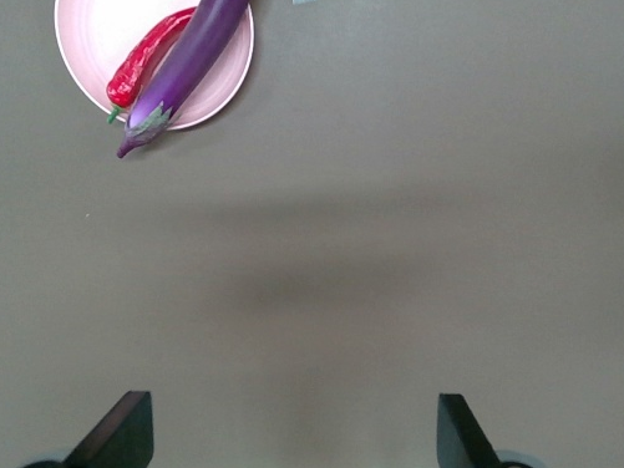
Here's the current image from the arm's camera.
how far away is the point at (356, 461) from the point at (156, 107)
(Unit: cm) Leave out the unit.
51.7

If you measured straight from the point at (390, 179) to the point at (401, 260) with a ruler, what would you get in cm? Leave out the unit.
9.9

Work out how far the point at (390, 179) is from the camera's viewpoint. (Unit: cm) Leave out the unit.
54.8

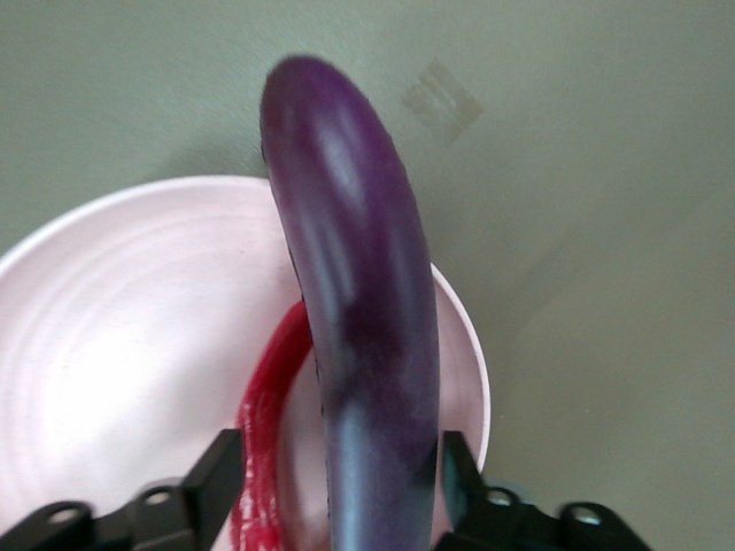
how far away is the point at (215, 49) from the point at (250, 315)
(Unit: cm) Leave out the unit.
10.0

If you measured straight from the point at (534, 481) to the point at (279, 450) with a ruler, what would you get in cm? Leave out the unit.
13.3

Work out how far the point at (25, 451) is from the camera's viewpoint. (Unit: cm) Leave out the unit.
16.4

